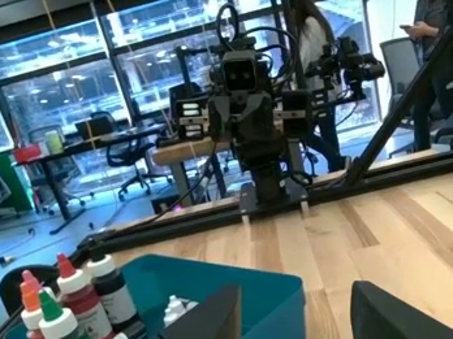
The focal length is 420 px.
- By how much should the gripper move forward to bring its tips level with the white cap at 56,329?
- Around 199 mm
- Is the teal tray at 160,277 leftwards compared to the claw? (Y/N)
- Y
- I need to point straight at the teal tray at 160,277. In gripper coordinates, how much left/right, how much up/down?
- Left: 136 mm, down: 180 mm
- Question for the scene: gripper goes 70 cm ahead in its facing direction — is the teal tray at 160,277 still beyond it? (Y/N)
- N
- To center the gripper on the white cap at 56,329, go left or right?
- Left
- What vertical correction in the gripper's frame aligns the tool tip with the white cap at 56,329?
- Down: 139 mm
